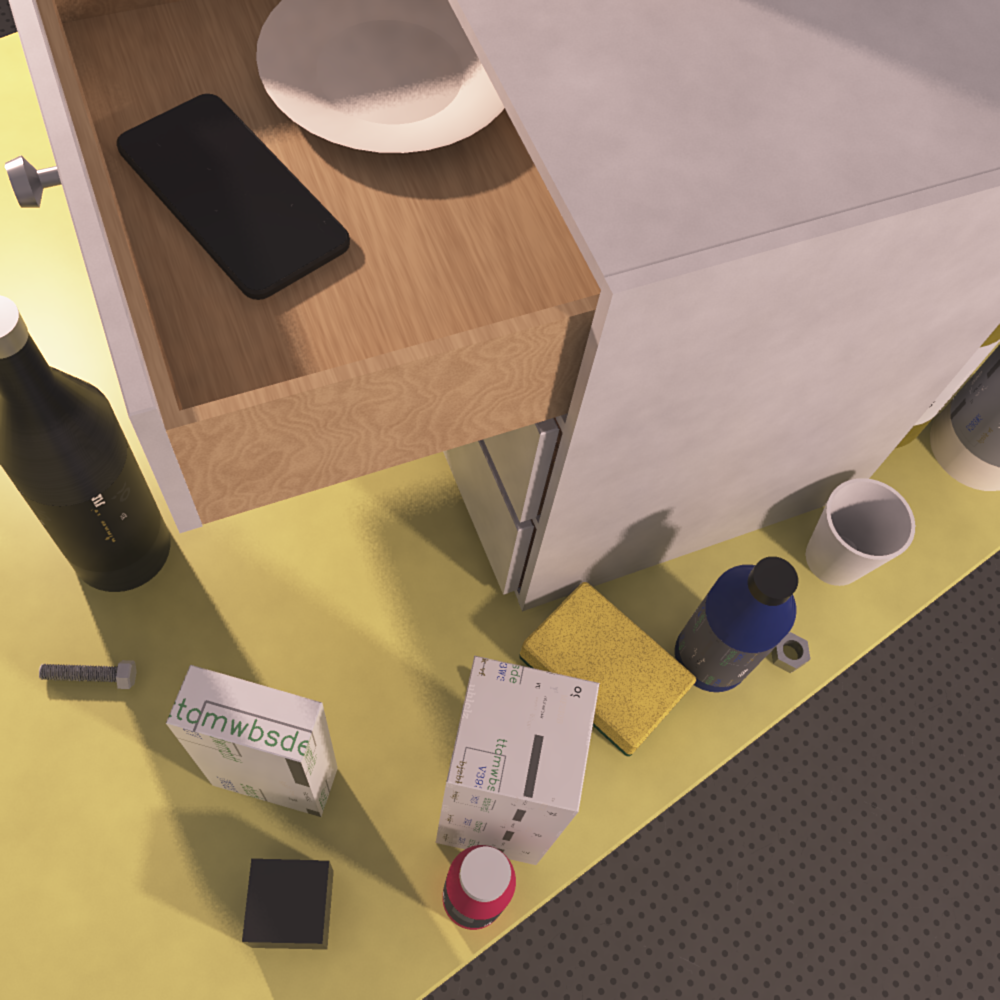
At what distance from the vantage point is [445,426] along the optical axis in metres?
0.566

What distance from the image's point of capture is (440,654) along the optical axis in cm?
82.2

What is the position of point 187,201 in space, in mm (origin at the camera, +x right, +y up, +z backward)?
(-187, 178, -639)

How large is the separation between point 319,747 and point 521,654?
0.666 feet

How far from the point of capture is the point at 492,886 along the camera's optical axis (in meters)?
0.633

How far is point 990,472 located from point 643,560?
31.3cm

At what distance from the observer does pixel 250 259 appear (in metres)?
0.624

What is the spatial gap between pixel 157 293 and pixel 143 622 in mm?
298

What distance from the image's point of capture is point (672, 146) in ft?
1.728

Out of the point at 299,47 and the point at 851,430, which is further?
the point at 851,430

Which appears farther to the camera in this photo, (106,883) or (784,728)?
(784,728)

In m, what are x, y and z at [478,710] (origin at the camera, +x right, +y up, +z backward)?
(-0.012, -0.117, -0.597)

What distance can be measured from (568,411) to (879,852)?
1395 mm

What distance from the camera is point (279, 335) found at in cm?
61.1

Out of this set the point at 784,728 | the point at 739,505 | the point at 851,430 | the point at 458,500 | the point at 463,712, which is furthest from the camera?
the point at 784,728

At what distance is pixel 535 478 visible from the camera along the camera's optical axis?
0.665 m

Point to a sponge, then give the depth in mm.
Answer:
(612, 662), 797 mm

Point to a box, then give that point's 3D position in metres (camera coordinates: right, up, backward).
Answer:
(517, 759), at (0.010, -0.142, -0.586)

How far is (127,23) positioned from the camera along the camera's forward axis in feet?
2.335
